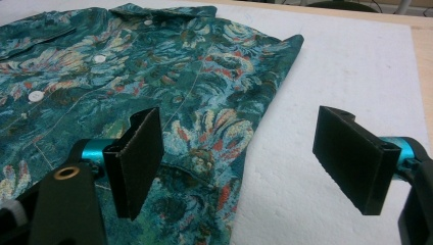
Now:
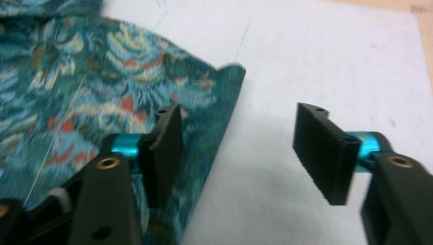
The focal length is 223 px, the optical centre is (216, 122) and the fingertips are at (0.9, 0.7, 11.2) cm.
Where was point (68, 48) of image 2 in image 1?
[201, 32]
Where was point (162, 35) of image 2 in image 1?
[253, 27]
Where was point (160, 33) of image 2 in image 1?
[252, 27]
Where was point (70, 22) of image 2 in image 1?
[204, 19]
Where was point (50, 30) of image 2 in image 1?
[192, 23]
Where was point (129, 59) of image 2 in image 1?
[235, 37]
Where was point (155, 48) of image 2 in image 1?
[250, 33]
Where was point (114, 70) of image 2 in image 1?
[228, 42]
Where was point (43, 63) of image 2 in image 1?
[186, 38]
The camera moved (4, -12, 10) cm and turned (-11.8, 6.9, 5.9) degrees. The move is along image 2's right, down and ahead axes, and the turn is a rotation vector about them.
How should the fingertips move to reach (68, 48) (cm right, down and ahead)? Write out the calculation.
Same point in image 1: (201, 32)
Lens distortion: small
Without the rotation = (201, 32) rotated by (11.8, -6.9, -5.9) degrees = (157, -26)
Parallax in x = 157 − 68 = 89 px
Pixels from centre = 157 − 216 = -59 px
Depth = (focal length × move right − pixels from centre × move ahead) ÷ parallax = (223 × 4 − (-59) × 10) ÷ 89 = (892 − (-590)) ÷ 89 = 1482 ÷ 89 = 16.7 cm
Right of the camera = (x − centre x) × depth ÷ focal length = (68 − 216) × 16.7 ÷ 223 = -11.1 cm
Down from the camera = (y − centre y) × depth ÷ focal length = (48 − 122) × 16.7 ÷ 223 = -5.5 cm
From the fingertips = (right, down, depth) − fingertips = (-11.1, -5.5, 16.7) − (0.9, 0.7, 11.2) = (-12.0, -6.2, 5.5) cm
Is that point where the fingertips would close? no
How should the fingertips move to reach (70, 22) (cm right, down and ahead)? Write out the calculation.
Same point in image 1: (204, 19)
Lens distortion: small
Without the rotation = (204, 19) rotated by (11.8, -6.9, -5.9) degrees = (158, -43)
Parallax in x = 158 − 70 = 88 px
Pixels from centre = 158 − 216 = -58 px
Depth = (focal length × move right − pixels from centre × move ahead) ÷ parallax = (223 × 4 − (-58) × 10) ÷ 88 = (892 − (-580)) ÷ 88 = 1472 ÷ 88 = 16.7 cm
Right of the camera = (x − centre x) × depth ÷ focal length = (70 − 216) × 16.7 ÷ 223 = -10.9 cm
Down from the camera = (y − centre y) × depth ÷ focal length = (22 − 122) × 16.7 ÷ 223 = -7.5 cm
From the fingertips = (right, down, depth) − fingertips = (-10.9, -7.5, 16.7) − (0.9, 0.7, 11.2) = (-11.8, -8.2, 5.5) cm
Is that point where the fingertips would close? no
